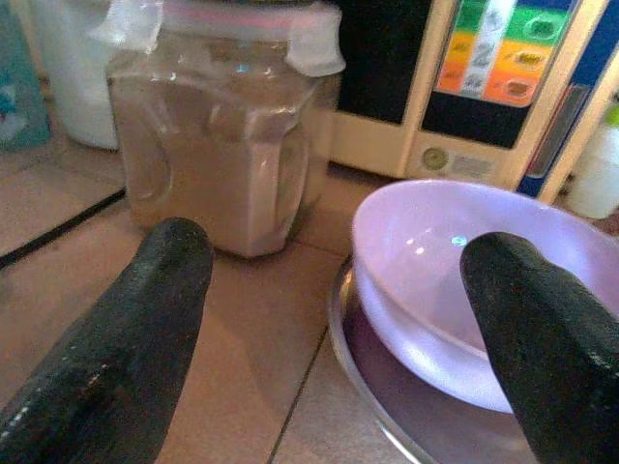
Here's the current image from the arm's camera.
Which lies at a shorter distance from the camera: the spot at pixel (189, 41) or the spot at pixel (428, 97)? spot at pixel (189, 41)
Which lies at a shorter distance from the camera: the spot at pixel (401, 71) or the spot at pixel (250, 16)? spot at pixel (250, 16)
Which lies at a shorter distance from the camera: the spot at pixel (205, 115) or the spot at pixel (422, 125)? spot at pixel (205, 115)
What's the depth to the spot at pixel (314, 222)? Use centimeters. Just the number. 29.6
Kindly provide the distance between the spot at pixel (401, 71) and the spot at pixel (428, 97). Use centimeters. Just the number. 2.8
